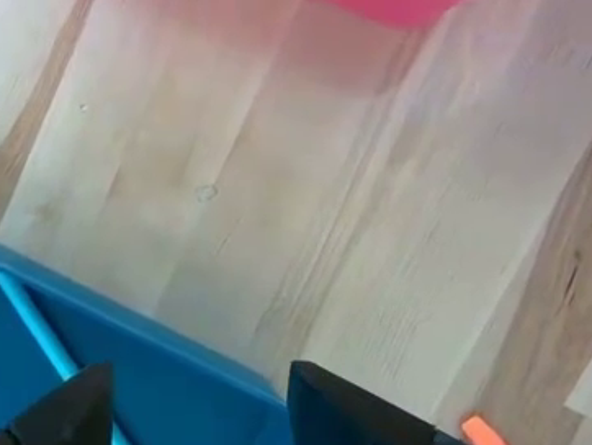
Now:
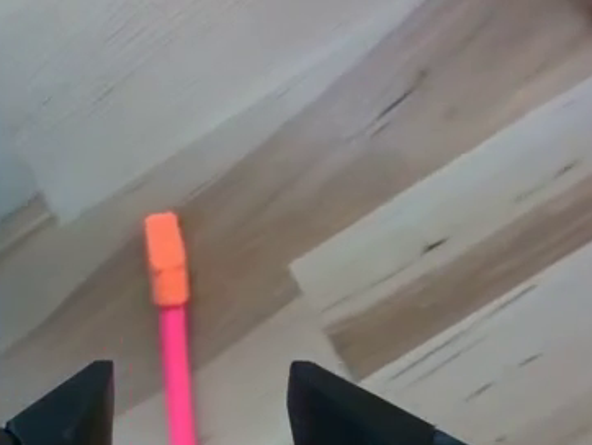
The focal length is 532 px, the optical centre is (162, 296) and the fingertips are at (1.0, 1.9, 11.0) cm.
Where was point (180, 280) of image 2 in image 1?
out of view
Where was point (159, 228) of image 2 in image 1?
[474, 427]
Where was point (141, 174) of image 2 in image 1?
[442, 397]
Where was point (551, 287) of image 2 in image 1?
out of view
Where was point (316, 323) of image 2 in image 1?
out of view
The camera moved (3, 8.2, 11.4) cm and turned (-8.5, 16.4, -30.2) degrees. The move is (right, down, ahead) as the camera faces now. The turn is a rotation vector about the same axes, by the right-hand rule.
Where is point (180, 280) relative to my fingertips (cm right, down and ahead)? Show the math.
Match in image 1: out of view, so can't triangulate
Depth ≈ 14.5 cm
Right of the camera = (x − centre x) × depth / focal length = (180 − 162) × 14.5 / 532 = 0.5 cm
Down from the camera = (y − centre y) × depth / focal length = (280 − 296) × 14.5 / 532 = -0.4 cm
From the fingertips = (right, down, depth) − fingertips = (0.5, -0.4, 14.5) − (1.0, 1.9, 11.0) = (-0.5, -2.3, 3.5) cm
Is that point where the fingertips would close? no
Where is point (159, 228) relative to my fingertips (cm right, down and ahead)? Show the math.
Match in image 1: (474, 427)
Lens distortion: small
With the camera's turn undone = (474, 427) rotated by (8.5, -16.4, 30.2) degrees = (221, 424)
Parallax in y = 424 − 228 = 196 px
Pixels from centre = 424 − 296 = 128 px
Depth = (focal length × move down − pixels from centre × move ahead) / parallax = (532 × 8.2 − 128 × 11.4) / 196 = (4362.4 − 1459.2) / 196 = 2903.2 / 196 = 14.8 cm
Right of the camera = (x − centre x) × depth / focal length = (159 − 162) × 14.8 / 532 = -0.1 cm
Down from the camera = (y − centre y) × depth / focal length = (228 − 296) × 14.8 / 532 = -1.9 cm
From the fingertips = (right, down, depth) − fingertips = (-0.1, -1.9, 14.8) − (1.0, 1.9, 11.0) = (-1.1, -3.8, 3.8) cm
Is that point where the fingertips would close? no
